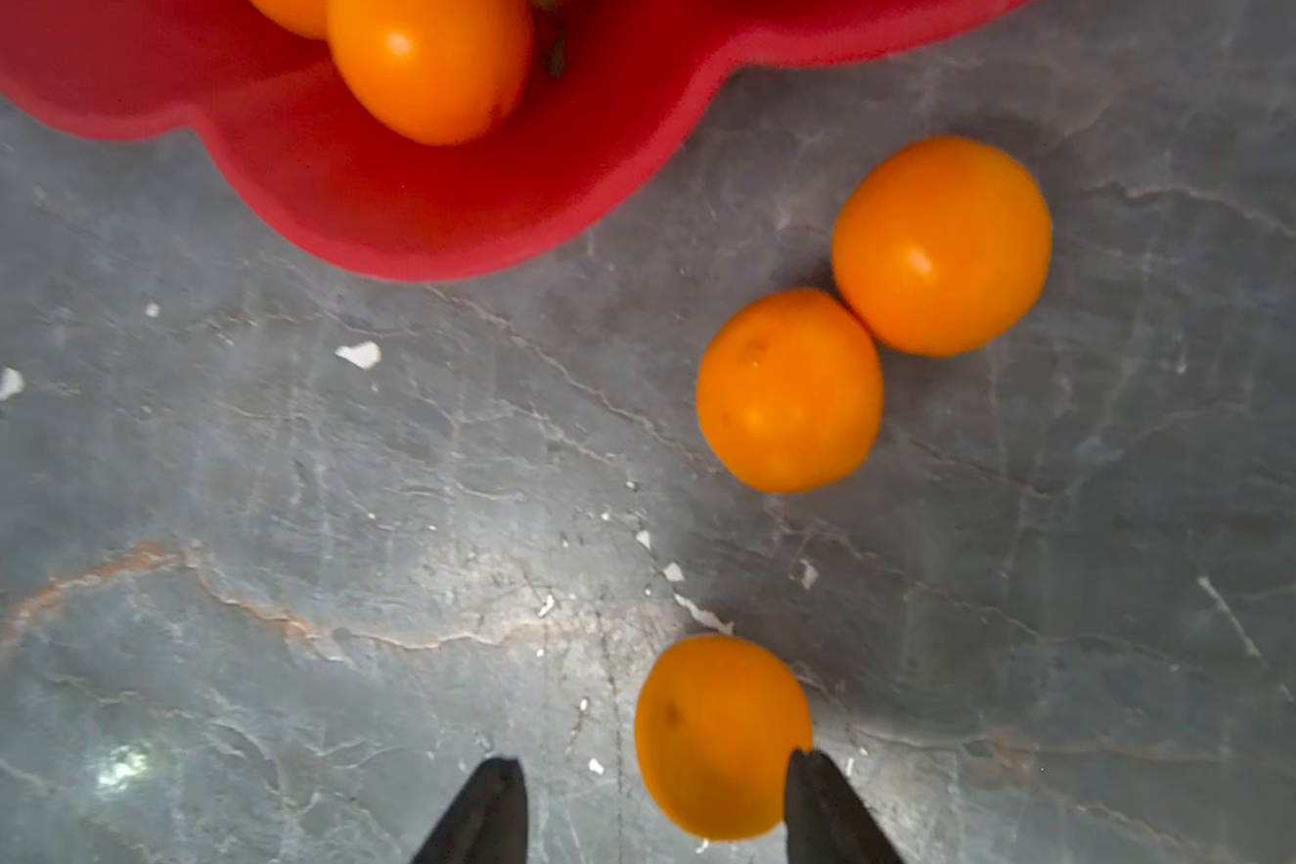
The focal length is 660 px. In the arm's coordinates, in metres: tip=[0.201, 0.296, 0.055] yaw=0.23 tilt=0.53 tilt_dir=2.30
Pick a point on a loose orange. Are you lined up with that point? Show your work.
Loose orange: at (715, 722)
Going straight down, the gripper lands at: (673, 729)
Gap right in the image ~ 0.007 m
Gap up in the image ~ 0.002 m
Image right, in the arm's axes = (cos(yaw), sin(yaw)) = (cos(0.23), sin(0.23)) = (0.974, 0.228)
Image up, in the arm's axes = (-sin(yaw), cos(yaw)) = (-0.228, 0.974)
Move = gap right * image right + gap up * image up = 0.007 * (0.974, 0.228) + 0.002 * (-0.228, 0.974) = (0.006, 0.004) m
New position = tip + move = (0.201, 0.296) + (0.006, 0.004) = (0.207, 0.300) m
Length of the move = sqrt(0.006**2 + 0.004**2) = 0.007 m
Lined up (within 0.02 m)? 0.007 < 0.02, so yes
